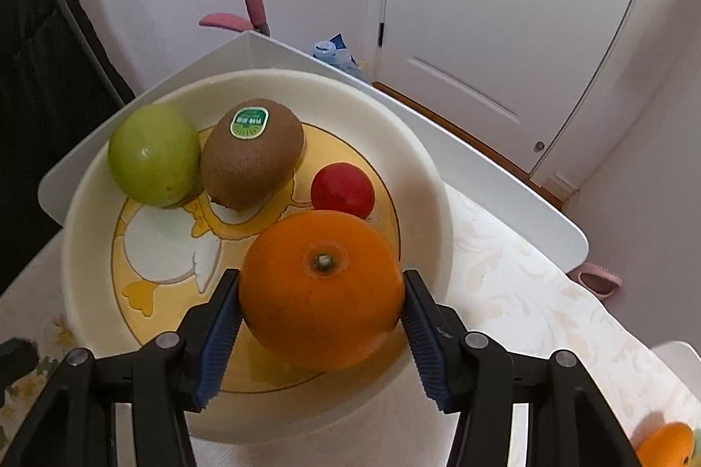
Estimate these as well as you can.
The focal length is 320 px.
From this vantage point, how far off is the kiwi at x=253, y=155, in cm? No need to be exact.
15
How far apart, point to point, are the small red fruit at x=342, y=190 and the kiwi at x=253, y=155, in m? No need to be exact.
0.05
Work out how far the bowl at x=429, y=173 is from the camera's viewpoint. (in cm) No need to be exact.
15
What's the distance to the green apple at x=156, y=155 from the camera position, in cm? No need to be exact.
14
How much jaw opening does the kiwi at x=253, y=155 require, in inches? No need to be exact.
2
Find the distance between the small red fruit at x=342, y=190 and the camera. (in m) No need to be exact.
0.15
